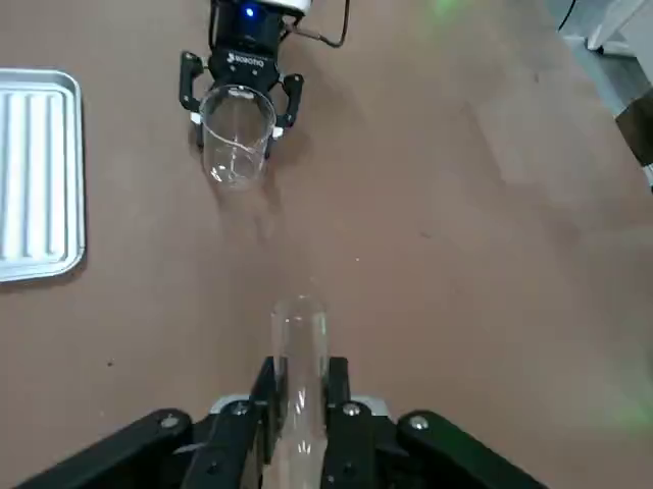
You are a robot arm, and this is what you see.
Give me the range from the camera to the point at <548, 260>. (Unit: centimetres) A rough figure will do.

58 cm

In this picture, how far from the camera is the point at <521, 277> in centimetres? A rough figure will do.

56 cm

Is it the case that the point at <578, 220> is closer to the camera than the point at <28, 374>? Return a boolean.

false

How far back from the lens is the point at <607, 419> in centimetres? A rough figure will do.

51 cm

Estimate, in the real 3D scene, the distance from the point at <548, 260> to the point at <607, 419>. (Unit: centimetres) A rough figure will do.

22 cm

